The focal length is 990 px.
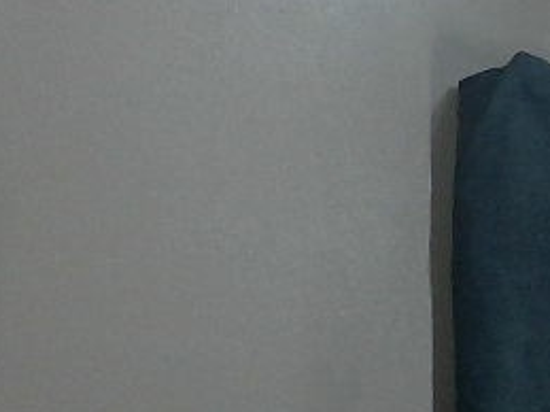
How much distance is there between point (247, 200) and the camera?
1.034 ft

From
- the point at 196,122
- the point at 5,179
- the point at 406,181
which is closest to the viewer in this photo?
the point at 5,179

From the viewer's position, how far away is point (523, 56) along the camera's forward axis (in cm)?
37.3

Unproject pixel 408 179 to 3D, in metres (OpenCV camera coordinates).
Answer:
(0.046, -0.009, 0.344)

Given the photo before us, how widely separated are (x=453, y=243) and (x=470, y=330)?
3.0 cm

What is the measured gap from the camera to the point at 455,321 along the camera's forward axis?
0.34 metres

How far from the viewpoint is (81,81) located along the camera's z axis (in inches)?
11.92

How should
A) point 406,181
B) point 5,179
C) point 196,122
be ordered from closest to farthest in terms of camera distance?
point 5,179, point 196,122, point 406,181

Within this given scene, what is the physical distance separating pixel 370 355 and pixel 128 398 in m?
0.08

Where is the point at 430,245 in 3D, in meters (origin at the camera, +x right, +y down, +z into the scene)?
(0.053, 0.013, 0.340)

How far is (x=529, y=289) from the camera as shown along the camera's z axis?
13.66 inches

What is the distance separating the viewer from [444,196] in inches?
13.70

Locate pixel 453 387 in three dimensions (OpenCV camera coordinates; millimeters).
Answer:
(58, 59, 328)

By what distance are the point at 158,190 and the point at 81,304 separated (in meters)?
0.04

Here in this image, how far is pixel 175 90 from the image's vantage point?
0.32 m

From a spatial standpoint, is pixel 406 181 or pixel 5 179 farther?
pixel 406 181

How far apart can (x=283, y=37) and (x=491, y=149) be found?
3.32 inches

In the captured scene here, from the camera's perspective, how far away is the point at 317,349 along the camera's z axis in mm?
311

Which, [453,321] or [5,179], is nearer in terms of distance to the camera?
[5,179]

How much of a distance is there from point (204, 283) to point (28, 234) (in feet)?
0.18

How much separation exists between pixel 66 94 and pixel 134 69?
2.5 centimetres

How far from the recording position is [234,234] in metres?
0.31
